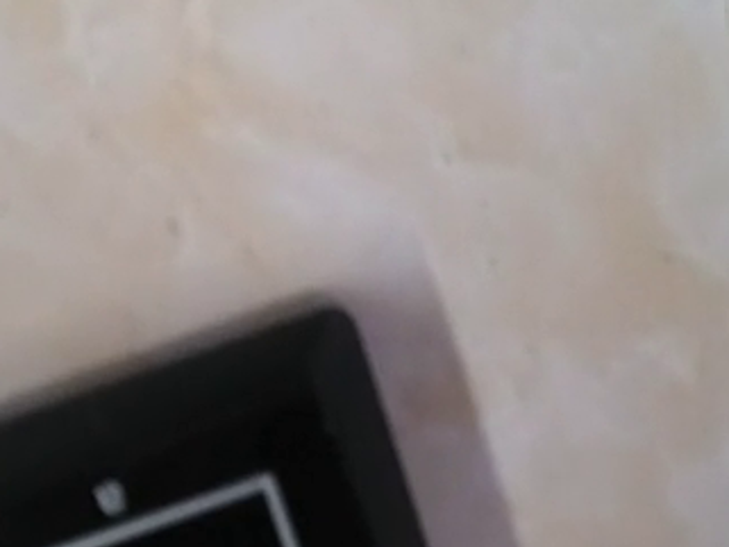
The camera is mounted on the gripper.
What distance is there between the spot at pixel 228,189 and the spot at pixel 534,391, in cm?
about 4.4 cm

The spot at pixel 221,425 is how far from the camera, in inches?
about 4.6 in

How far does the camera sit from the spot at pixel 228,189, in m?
about 0.131 m

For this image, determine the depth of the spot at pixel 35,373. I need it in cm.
about 12.8 cm

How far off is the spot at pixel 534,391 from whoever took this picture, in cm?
about 14.0 cm

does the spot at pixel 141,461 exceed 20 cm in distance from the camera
no

